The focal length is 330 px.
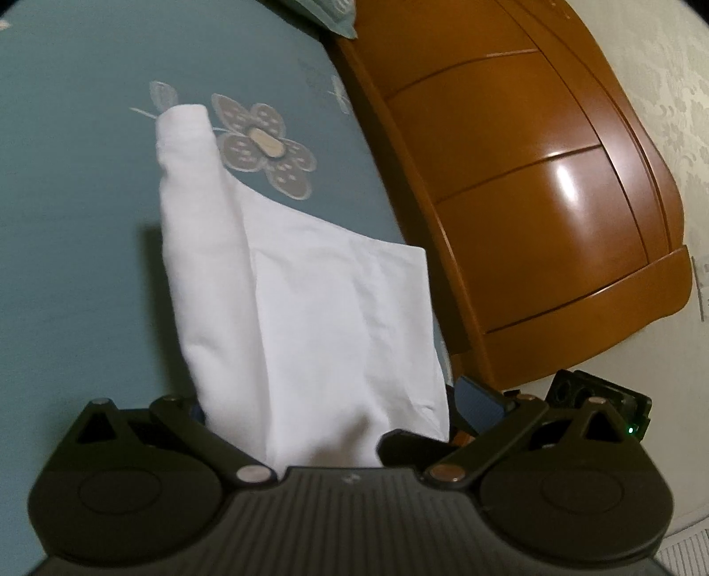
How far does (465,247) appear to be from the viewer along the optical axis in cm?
56.8

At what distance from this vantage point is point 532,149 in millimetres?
499

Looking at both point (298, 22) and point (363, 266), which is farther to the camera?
point (298, 22)

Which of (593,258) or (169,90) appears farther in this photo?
(593,258)

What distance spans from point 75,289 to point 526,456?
0.729 feet

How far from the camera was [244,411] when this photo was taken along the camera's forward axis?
136 mm

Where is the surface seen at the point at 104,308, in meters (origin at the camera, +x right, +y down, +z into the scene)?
(-0.148, 0.003, 0.159)

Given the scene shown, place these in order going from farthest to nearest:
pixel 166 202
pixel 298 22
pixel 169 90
1. pixel 298 22
2. pixel 169 90
3. pixel 166 202

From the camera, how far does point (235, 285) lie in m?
0.142

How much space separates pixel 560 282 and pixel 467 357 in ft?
0.726

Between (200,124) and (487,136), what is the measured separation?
0.565 m

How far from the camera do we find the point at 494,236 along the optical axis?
0.544 m

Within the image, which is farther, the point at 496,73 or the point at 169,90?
the point at 496,73

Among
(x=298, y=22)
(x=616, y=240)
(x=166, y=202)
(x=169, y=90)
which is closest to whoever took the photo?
(x=166, y=202)

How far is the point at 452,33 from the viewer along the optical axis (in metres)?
0.524

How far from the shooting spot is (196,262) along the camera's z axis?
0.126 meters

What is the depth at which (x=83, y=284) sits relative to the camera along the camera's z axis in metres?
0.150

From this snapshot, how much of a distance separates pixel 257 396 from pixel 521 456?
0.378ft

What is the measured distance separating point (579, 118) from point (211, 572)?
752mm

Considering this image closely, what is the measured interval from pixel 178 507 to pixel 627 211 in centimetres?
73.2

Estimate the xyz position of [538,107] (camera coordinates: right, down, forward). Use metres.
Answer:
(0.359, -0.377, 0.486)

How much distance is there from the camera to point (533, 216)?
51.3 cm

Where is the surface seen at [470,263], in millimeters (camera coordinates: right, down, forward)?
(211, -70, 567)
